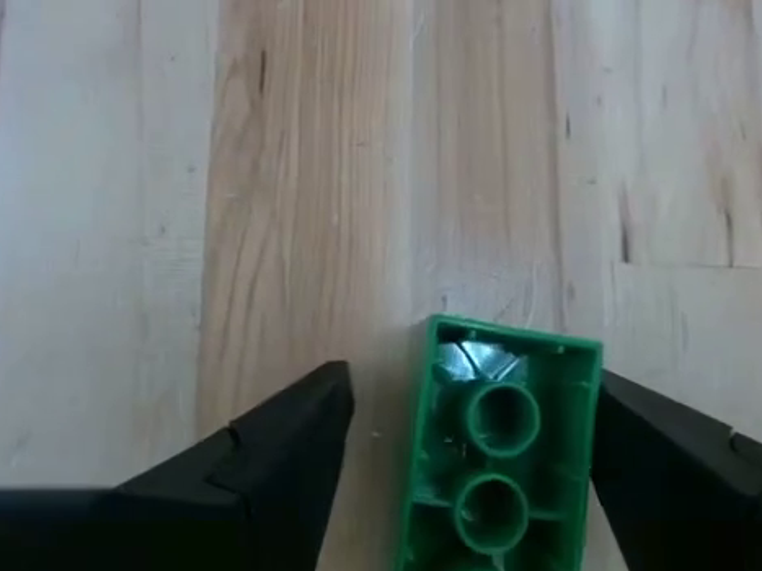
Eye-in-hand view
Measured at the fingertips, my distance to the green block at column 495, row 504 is 1 inch.
